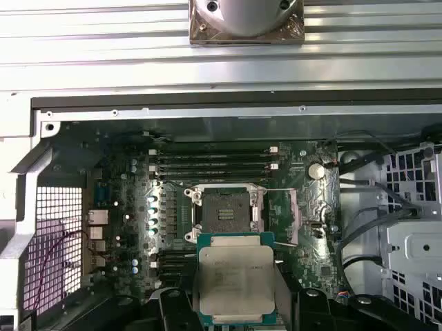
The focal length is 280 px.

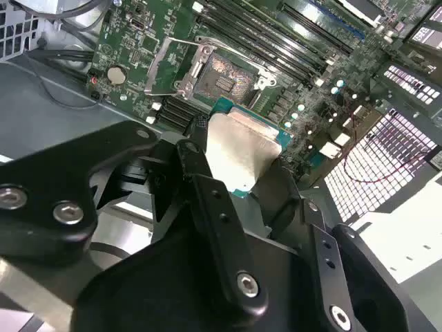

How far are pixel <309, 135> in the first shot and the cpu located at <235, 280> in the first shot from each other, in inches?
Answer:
8.7
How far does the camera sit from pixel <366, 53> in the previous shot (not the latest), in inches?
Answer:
14.7
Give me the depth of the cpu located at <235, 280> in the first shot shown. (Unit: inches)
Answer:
6.1
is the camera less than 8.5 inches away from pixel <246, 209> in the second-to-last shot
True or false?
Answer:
false
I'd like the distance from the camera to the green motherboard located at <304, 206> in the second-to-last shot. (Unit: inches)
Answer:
13.4
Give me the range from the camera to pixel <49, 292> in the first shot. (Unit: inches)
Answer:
9.8
